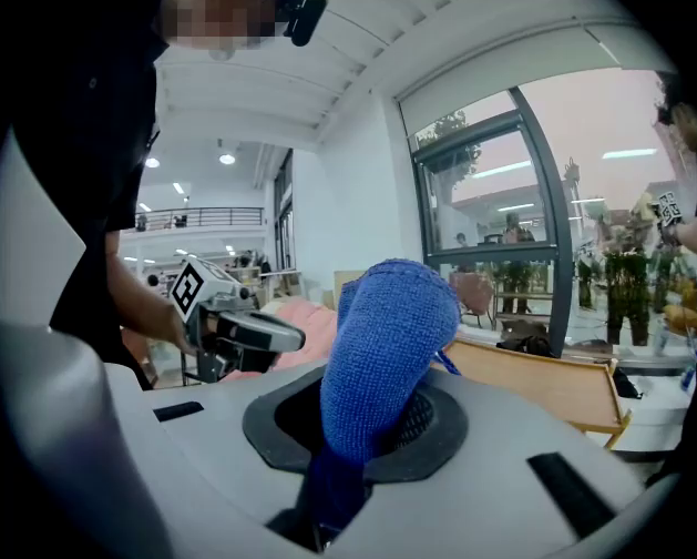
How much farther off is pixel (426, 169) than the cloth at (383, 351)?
105.6 cm.
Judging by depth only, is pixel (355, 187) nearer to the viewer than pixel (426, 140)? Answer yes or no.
No.
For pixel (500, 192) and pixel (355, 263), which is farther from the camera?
Pixel (355, 263).
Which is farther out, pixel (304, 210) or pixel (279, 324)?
Pixel (304, 210).
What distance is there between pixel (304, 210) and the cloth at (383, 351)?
275.7 cm.
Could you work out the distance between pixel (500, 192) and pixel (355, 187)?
113.2 cm.
